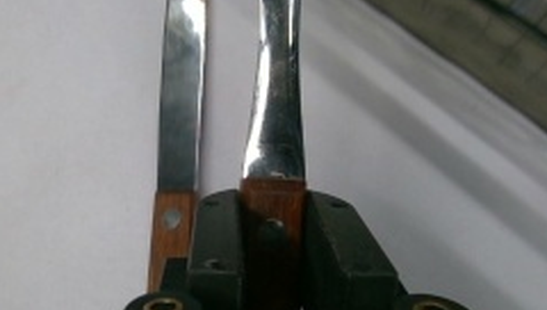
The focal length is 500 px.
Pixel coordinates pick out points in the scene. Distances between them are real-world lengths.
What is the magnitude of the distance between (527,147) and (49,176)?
15.0 centimetres

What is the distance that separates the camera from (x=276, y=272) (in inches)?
3.59

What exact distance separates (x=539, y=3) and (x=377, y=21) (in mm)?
50

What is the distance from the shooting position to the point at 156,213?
0.14 meters

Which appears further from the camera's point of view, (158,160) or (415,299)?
(158,160)

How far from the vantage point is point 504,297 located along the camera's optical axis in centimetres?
14.2

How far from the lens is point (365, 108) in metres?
0.16

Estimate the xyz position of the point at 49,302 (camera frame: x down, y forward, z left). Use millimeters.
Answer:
(46, 144, 70)

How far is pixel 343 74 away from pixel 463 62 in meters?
0.04

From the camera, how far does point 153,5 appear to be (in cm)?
17.9

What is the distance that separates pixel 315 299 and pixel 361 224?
15 millimetres

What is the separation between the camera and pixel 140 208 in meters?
0.15

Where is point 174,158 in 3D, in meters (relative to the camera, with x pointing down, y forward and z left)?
(0.001, 0.155, 0.032)

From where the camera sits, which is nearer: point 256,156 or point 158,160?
point 256,156

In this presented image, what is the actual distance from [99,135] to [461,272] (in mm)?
120

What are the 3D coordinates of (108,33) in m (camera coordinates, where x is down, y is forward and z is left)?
(-0.044, 0.176, 0.060)

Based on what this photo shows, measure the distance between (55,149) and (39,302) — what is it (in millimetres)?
51

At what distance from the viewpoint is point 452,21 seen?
15.8 centimetres

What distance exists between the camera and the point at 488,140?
0.514 feet

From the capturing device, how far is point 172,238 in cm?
13.6

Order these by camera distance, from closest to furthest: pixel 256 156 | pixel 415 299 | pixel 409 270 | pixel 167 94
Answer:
1. pixel 415 299
2. pixel 256 156
3. pixel 409 270
4. pixel 167 94

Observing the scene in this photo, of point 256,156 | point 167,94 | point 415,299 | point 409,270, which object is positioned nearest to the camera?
point 415,299
